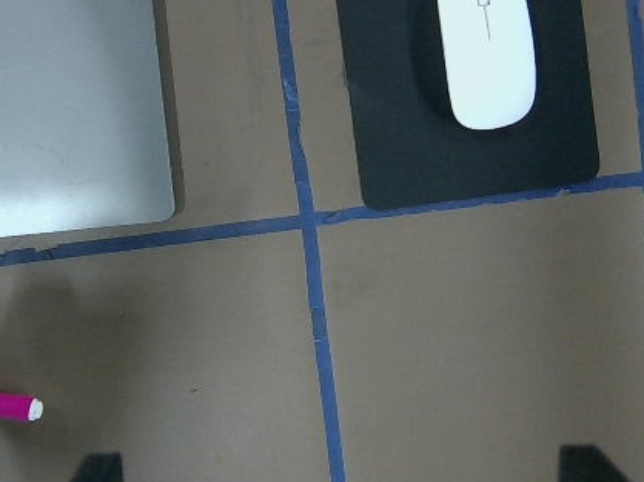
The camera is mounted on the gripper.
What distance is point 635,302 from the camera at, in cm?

~51.8 centimeters

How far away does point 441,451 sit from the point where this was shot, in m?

~0.523 meters

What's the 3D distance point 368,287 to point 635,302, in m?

~0.188 meters

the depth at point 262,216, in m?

~0.497 meters

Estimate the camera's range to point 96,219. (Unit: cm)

~48.7 centimeters

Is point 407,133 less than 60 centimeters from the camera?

yes

